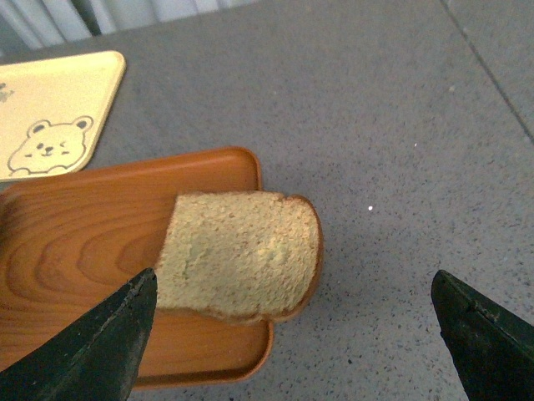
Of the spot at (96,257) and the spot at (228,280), the spot at (96,257) is lower.
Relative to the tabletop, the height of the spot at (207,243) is 2.7 cm.
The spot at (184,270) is 2.4 cm above the tabletop.
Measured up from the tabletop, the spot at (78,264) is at 0.0 cm.
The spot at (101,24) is 1.6 cm above the tabletop.
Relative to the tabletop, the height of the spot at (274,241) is 3.4 cm.
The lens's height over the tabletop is 27.2 cm.
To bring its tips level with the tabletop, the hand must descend 17.5 cm.
